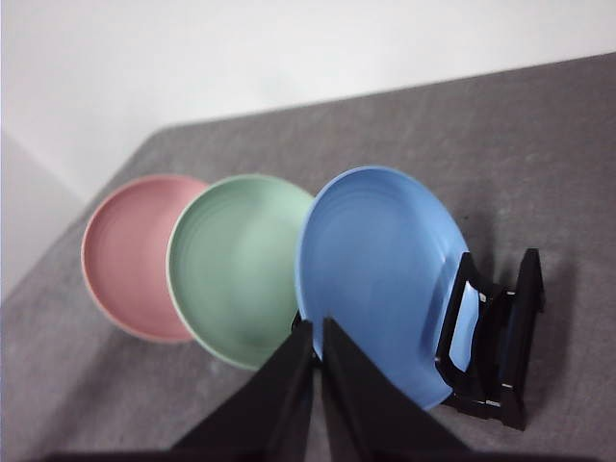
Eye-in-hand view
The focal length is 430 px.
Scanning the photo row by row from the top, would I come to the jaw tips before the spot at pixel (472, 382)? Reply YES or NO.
YES
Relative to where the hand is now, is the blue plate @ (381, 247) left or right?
right
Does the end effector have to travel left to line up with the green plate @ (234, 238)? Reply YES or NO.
YES
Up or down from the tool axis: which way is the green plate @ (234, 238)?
down
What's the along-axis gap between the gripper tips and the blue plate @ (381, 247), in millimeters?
209
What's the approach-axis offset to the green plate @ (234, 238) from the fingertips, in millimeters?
313
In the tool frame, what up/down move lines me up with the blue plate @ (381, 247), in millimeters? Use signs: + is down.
65
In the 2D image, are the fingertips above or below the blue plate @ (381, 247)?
below
